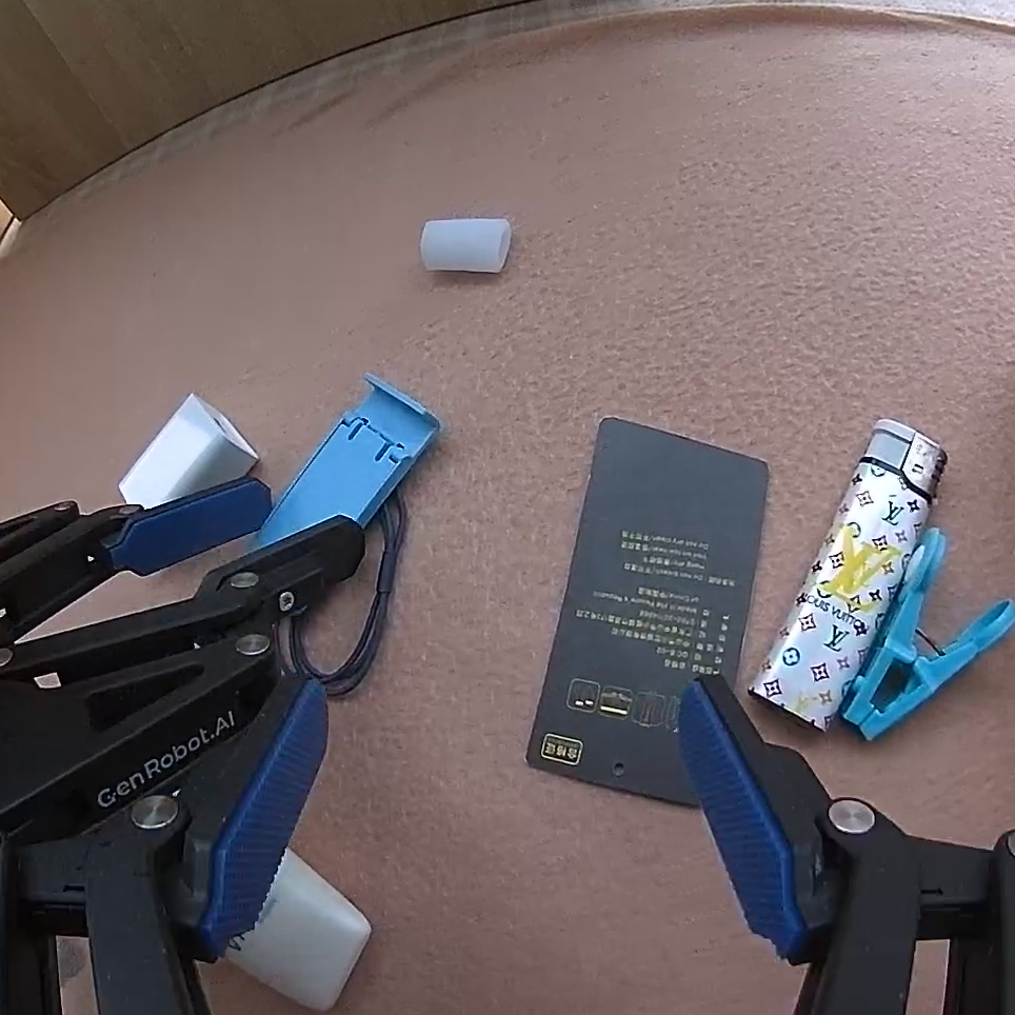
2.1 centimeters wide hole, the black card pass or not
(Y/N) N
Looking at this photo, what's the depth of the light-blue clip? around 12.6 centimeters
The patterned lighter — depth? around 14.0 centimeters
